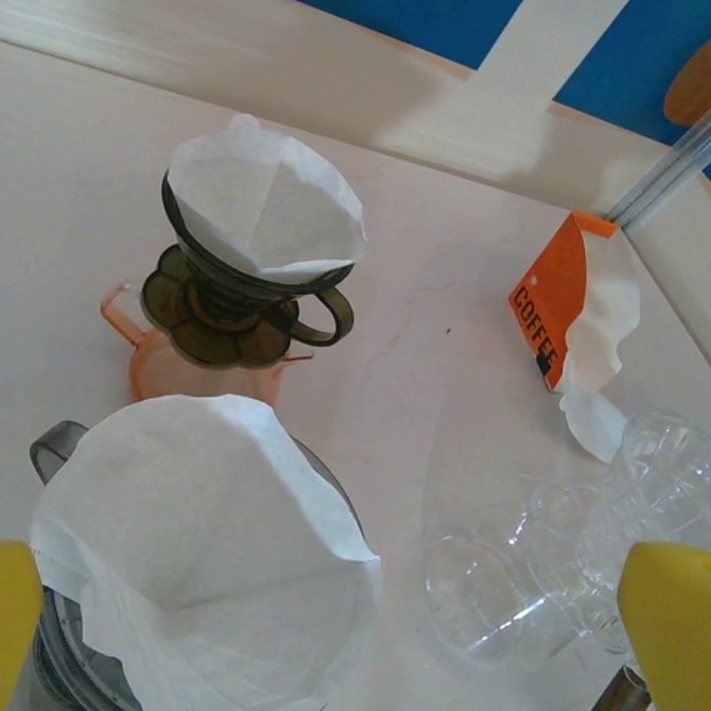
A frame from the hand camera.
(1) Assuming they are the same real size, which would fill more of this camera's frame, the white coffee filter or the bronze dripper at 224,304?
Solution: the white coffee filter
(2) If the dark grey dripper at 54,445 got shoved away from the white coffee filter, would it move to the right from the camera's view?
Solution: no
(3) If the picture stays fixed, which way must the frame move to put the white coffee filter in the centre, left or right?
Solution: left
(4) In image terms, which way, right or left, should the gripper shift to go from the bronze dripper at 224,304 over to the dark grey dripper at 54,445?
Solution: left
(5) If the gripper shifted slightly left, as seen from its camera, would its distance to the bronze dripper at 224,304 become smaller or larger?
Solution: smaller
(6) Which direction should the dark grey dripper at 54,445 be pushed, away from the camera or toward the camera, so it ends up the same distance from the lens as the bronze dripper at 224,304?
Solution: away from the camera
